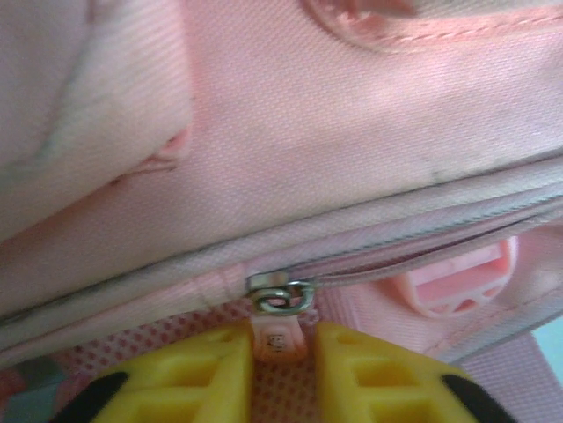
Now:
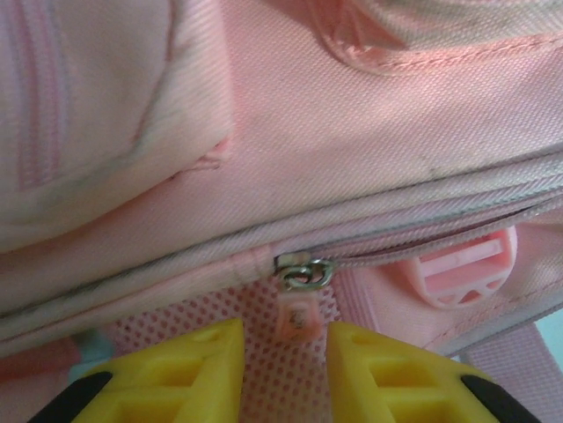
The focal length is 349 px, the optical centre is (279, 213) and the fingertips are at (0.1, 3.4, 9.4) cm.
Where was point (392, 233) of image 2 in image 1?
[386, 247]
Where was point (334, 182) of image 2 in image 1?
[320, 189]
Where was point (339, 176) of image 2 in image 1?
[327, 182]
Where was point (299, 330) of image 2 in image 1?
[279, 354]
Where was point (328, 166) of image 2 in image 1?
[313, 169]
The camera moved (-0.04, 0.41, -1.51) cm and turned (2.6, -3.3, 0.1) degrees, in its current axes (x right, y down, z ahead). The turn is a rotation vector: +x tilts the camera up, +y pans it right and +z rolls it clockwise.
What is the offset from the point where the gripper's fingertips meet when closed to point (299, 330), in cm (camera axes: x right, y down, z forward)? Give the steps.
Match in image 1: (279, 354)
Lens distortion: small
Without the rotation = (279, 354) rotated by (-2.6, 3.3, -0.1) degrees = (300, 373)
Shift in y = 373 - 330 = 43 px
Pixels from centre = 373 - 213 = 160 px
Depth = (focal length * move down - pixels from centre * move ahead) / shift = (349 * 0.41 - 160 * (-1.51)) / 43 = (143.09 - (-241.6)) / 43 = 384.69 / 43 = 8.9 cm
Right of the camera = (x - centre x) * depth / focal length = (299 - 279) * 8.9 / 349 = 0.5 cm
Down from the camera = (y - centre y) * depth / focal length = (330 - 213) * 8.9 / 349 = 3.0 cm
Offset = (right, down, depth) - fingertips = (0.5, 3.0, 8.9) - (0.1, 3.4, 9.4) = (0.4, -0.4, -0.5) cm
If I closed now, would that point be between the fingertips? yes
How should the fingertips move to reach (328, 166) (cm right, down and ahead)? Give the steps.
Match in image 1: (313, 169)
Lens distortion: too large to triangulate
Depth: about 8.3 cm
Right of the camera = (x - centre x) * depth / focal length = (328 - 279) * 8.3 / 349 = 1.2 cm
Down from the camera = (y - centre y) * depth / focal length = (166 - 213) * 8.3 / 349 = -1.1 cm
Offset = (right, down, depth) - fingertips = (1.2, -1.1, 8.3) - (0.1, 3.4, 9.4) = (1.1, -4.5, -1.1) cm
If I closed now, would that point be between the fingertips? no
